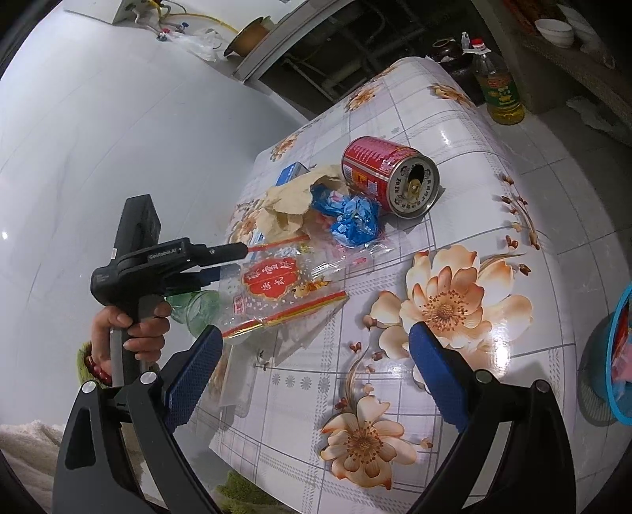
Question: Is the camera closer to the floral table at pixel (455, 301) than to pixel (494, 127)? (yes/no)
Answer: Yes.

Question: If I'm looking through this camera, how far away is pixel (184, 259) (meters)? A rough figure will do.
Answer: Around 0.19 m.

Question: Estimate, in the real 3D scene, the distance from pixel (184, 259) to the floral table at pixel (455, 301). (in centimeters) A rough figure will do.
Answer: Around 22 cm.

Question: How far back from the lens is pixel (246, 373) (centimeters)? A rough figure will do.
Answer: Around 30 cm.

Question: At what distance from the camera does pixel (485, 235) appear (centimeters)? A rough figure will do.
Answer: Around 15 cm.

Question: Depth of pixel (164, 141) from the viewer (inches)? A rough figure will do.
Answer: Around 21 in.

